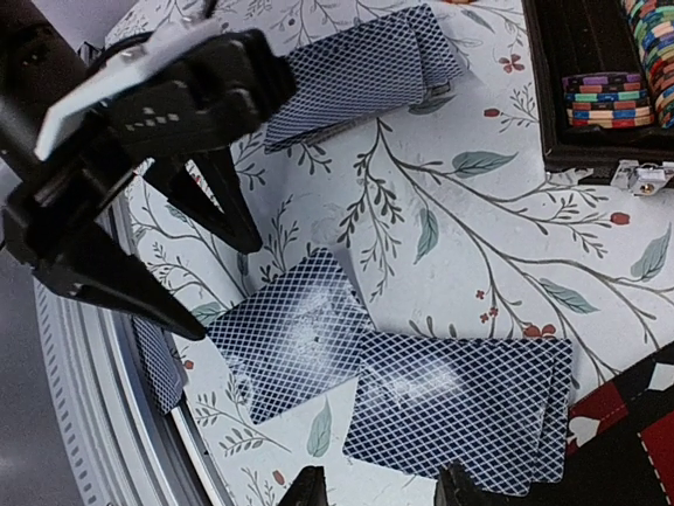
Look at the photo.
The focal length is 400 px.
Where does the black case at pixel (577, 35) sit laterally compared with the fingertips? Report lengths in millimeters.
110 millimeters to the right

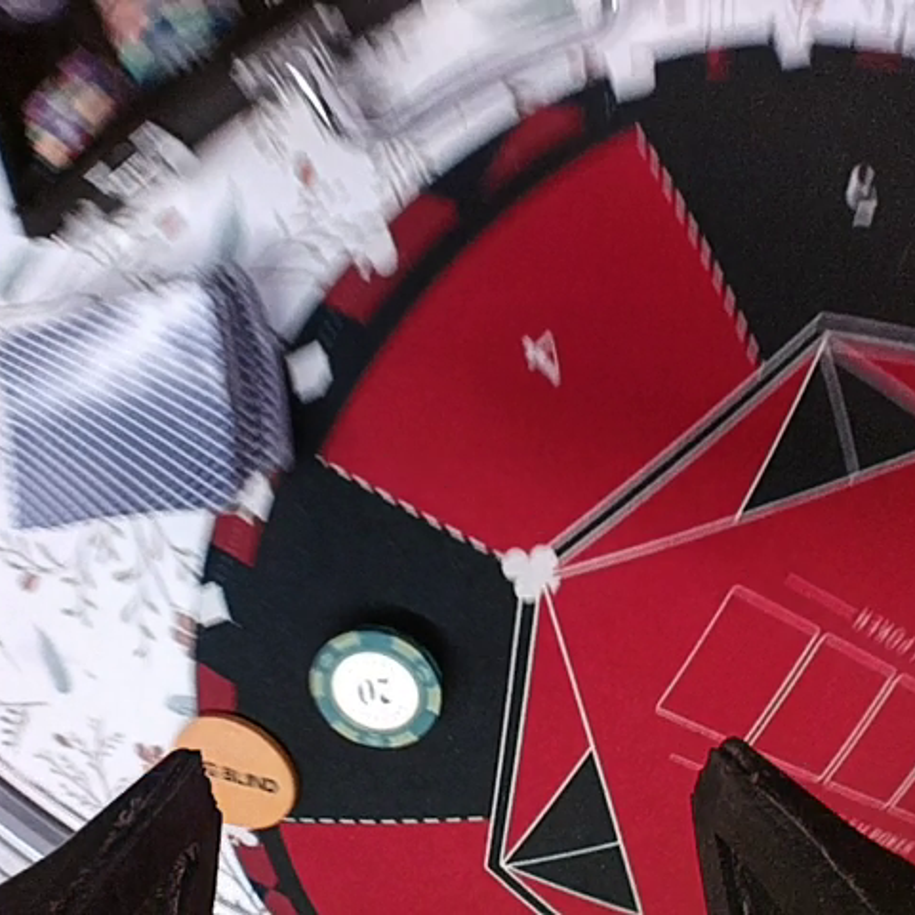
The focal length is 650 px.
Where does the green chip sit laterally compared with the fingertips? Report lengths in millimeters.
23 millimeters to the left

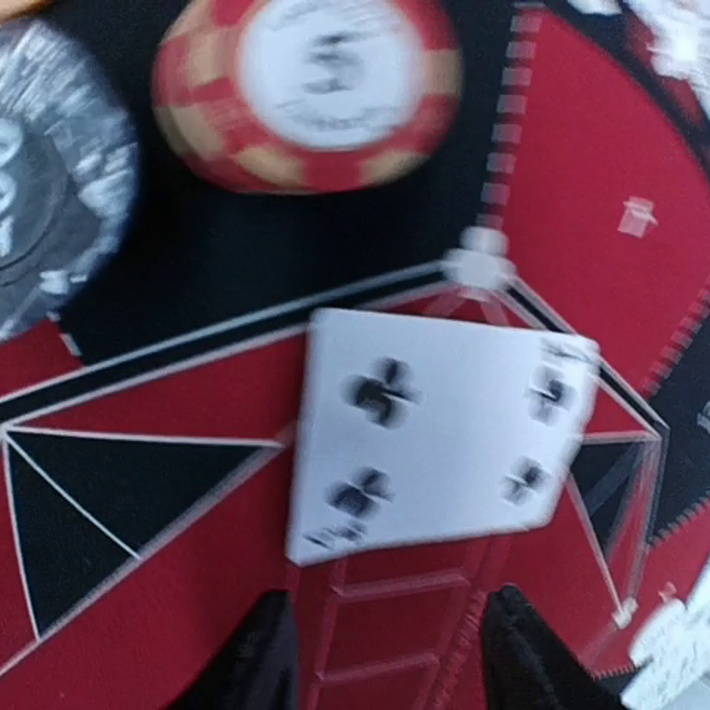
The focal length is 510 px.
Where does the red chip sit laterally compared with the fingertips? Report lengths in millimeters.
15 millimeters to the left

